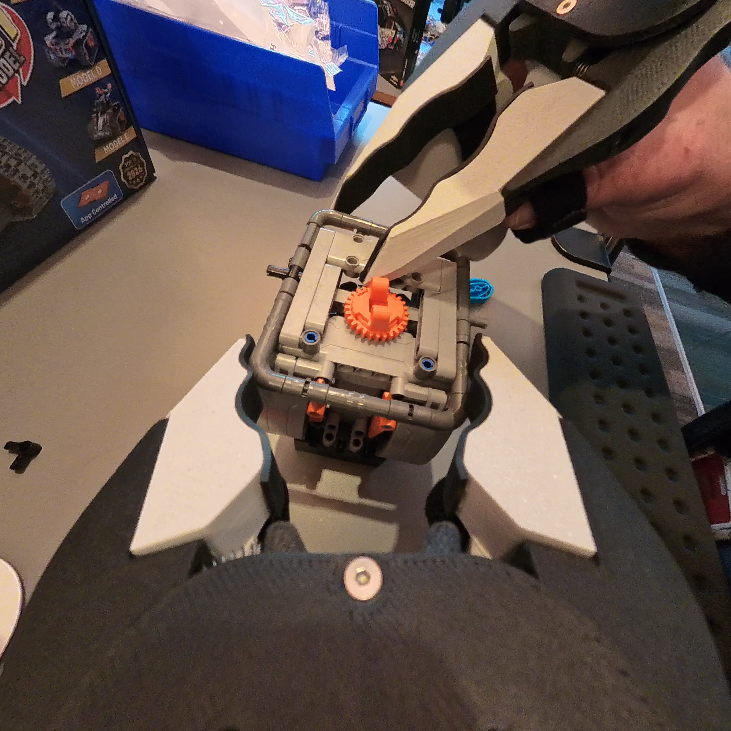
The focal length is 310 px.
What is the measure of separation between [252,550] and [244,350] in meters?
0.07

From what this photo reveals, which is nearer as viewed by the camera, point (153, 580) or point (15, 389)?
point (153, 580)

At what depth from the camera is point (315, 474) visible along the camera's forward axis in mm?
196

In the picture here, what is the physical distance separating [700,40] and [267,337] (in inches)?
6.36

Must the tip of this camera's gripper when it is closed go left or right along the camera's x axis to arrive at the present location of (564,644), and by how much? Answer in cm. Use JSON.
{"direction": "right", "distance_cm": 2.7}

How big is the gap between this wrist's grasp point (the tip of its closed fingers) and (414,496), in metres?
0.12

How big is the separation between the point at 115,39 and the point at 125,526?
41.0cm

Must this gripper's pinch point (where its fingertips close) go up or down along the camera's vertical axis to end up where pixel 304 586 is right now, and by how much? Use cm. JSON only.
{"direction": "down", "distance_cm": 5.0}

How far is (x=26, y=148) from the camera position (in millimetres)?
197

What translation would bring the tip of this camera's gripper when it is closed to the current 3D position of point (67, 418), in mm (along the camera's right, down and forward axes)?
(-181, 48, 35)

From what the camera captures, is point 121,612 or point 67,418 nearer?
point 121,612

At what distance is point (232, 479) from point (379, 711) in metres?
0.05

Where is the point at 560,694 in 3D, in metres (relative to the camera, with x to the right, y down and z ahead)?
(0.024, 0.041, 0.038)

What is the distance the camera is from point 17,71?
18.0 centimetres

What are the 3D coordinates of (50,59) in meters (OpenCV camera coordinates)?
(-0.197, -0.192, 0.192)

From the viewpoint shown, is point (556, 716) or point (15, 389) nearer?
point (556, 716)

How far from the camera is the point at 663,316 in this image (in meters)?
1.87

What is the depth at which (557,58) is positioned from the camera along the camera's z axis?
0.12 meters

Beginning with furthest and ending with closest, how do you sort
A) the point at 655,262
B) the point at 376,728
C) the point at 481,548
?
the point at 655,262, the point at 481,548, the point at 376,728

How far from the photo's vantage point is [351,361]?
0.411 feet

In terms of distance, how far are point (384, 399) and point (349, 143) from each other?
0.40 metres

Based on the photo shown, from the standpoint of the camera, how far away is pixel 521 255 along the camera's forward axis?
341mm

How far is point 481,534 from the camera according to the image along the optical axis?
0.07 meters

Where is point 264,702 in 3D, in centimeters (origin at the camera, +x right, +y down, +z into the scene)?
(-1.2, 4.2, 3.8)

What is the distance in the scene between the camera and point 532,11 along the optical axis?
115 mm

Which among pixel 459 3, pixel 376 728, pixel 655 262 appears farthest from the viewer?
pixel 459 3
